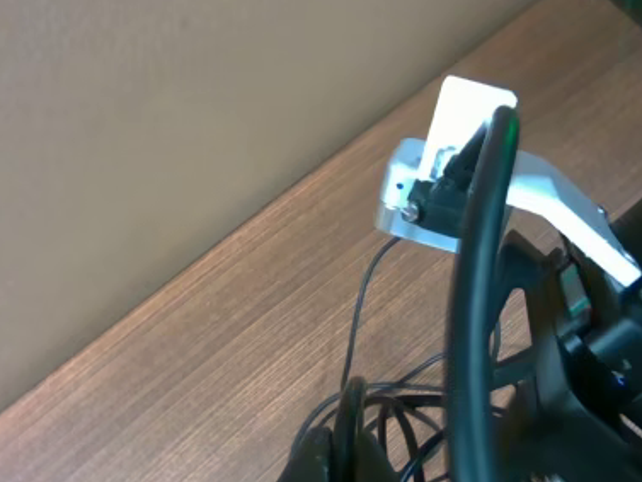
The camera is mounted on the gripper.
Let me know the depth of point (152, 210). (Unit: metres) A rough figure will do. About 0.49 metres.
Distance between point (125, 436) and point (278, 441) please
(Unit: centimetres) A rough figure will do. Just about 14 centimetres.
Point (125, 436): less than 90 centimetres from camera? yep
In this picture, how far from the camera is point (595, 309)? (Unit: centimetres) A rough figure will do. Somewhere near 15 centimetres.
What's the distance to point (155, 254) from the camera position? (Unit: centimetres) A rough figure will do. Depth: 52 centimetres.
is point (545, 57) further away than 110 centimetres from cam nope
